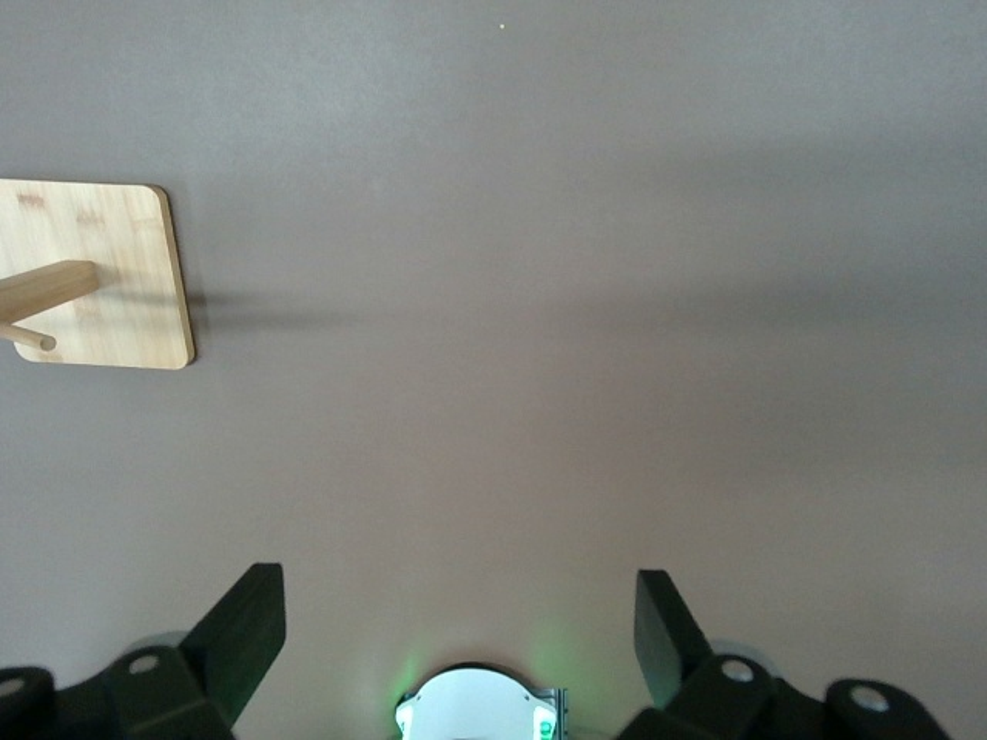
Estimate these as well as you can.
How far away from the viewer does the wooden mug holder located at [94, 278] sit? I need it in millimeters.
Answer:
502 millimeters
